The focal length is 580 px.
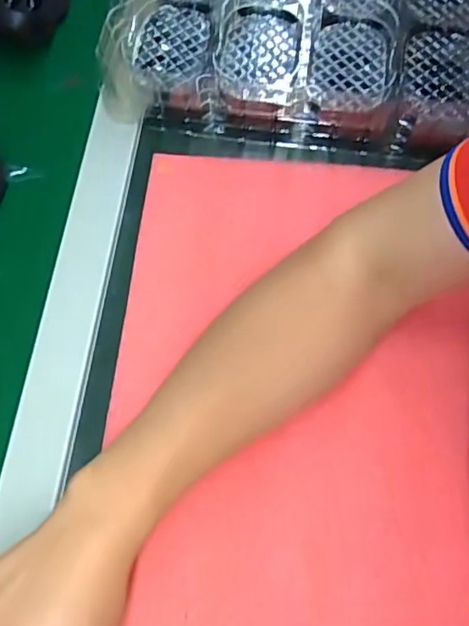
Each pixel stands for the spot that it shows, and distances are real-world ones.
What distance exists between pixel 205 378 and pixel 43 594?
0.432 feet

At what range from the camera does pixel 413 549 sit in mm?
370

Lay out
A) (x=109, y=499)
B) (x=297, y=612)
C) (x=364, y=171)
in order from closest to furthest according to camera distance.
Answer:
(x=109, y=499)
(x=297, y=612)
(x=364, y=171)

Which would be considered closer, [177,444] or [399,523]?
[177,444]

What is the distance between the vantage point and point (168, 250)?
0.432 m

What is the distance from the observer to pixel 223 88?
43.7 centimetres

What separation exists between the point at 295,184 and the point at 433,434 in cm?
20.0

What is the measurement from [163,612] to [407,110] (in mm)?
377

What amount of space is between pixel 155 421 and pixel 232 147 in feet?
0.816

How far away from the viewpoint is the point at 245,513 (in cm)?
37.3

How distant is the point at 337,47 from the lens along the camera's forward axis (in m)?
0.457

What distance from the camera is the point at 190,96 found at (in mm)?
445

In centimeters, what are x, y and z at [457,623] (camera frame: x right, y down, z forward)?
(12.6, 17.3, 35.8)

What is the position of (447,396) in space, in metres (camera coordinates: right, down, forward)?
(0.137, 0.051, 0.389)

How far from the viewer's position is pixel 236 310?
0.355 metres

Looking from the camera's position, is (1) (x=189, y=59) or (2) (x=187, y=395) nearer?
(2) (x=187, y=395)

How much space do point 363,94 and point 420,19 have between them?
92mm

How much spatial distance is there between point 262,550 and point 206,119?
313 mm

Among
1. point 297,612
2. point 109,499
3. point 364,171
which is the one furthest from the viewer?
point 364,171

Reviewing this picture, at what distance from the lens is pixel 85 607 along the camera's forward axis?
0.984 feet

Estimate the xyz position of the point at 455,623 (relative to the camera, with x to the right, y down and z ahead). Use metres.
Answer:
(0.125, 0.173, 0.358)

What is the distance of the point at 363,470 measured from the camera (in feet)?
1.250
